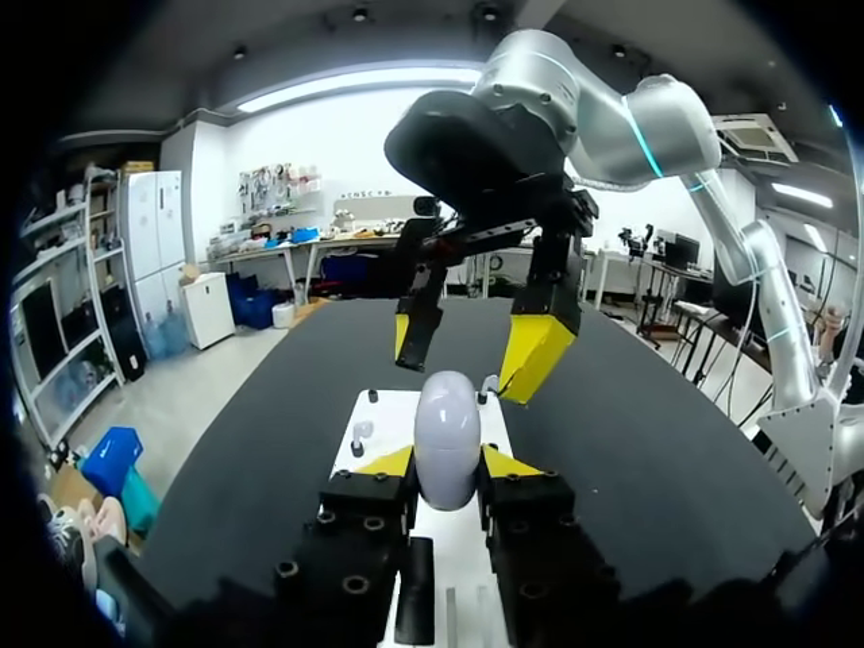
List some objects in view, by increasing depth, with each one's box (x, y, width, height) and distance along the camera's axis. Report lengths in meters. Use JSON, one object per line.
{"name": "black computer monitor", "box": [664, 234, 35, 36], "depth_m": 2.056}
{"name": "blue plastic bin", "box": [240, 290, 35, 39], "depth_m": 2.199}
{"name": "blue plastic bin", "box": [290, 228, 29, 15], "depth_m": 2.353}

